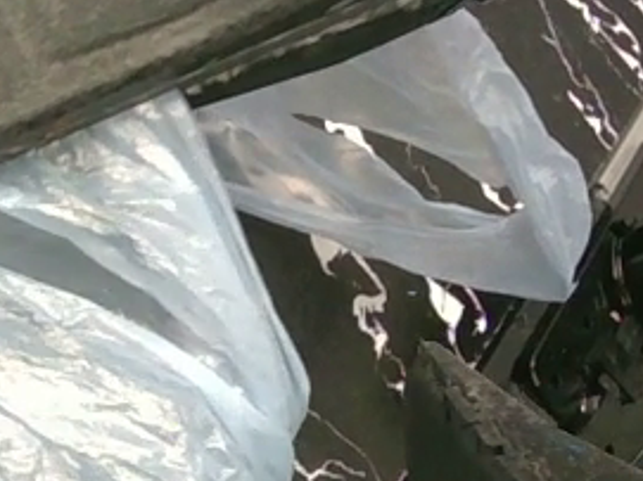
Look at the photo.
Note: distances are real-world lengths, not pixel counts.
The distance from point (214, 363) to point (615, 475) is 4 centimetres.
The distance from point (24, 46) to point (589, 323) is 40 centimetres.
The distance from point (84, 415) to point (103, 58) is 3 centimetres.
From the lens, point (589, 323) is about 45 centimetres away.
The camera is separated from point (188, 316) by 9 centimetres.
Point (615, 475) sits 10 centimetres from the camera.
